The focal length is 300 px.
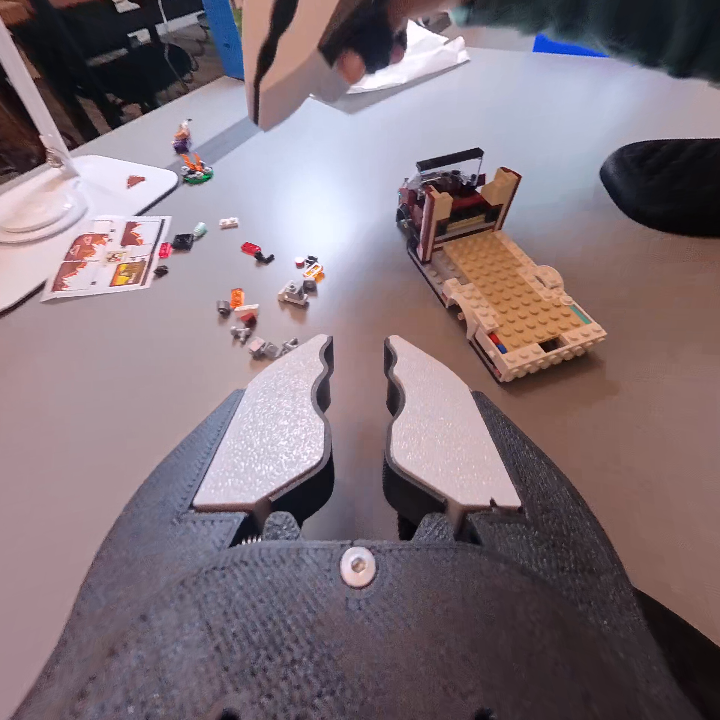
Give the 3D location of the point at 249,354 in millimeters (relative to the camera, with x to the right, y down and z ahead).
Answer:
(-74, -3, 203)

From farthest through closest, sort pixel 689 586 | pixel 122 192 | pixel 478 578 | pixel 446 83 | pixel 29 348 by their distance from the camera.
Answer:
pixel 446 83 → pixel 122 192 → pixel 29 348 → pixel 689 586 → pixel 478 578

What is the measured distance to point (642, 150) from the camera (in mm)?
278

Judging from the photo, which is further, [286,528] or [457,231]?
[457,231]

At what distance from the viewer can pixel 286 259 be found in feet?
0.830

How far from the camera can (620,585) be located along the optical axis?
0.051 meters

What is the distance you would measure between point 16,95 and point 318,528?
2.024 m

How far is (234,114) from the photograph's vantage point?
42.1cm

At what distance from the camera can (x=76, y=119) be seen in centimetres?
138.7

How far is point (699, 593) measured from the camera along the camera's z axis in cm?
12.6

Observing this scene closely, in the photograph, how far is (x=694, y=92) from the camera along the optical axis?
384mm

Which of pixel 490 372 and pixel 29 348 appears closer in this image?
pixel 490 372

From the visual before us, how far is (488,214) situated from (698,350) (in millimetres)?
156

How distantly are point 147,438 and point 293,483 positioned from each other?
153 mm

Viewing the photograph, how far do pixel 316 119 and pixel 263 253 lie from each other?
26.9cm

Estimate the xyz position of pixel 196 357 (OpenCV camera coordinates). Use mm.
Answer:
(-110, -2, 204)

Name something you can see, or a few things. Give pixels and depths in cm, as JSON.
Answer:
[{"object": "loose bricks", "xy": [294, 293], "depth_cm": 21.5}, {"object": "half-built lego truck", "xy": [495, 280], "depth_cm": 19.9}, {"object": "grey table", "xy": [97, 389], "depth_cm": 19.3}]

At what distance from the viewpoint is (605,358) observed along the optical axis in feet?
0.617
